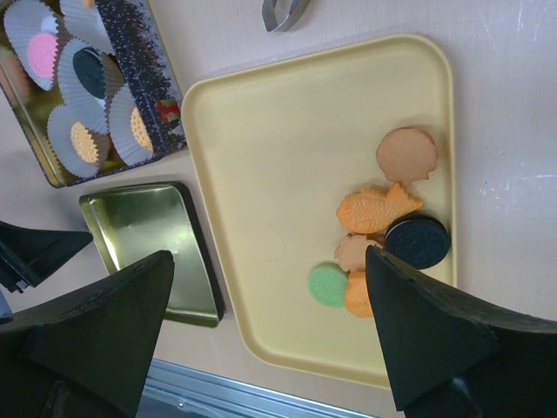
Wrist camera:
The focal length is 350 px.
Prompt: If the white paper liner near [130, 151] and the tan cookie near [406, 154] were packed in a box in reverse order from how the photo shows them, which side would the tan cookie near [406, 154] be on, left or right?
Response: Left.

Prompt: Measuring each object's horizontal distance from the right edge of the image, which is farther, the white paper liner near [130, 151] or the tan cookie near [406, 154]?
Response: The white paper liner.

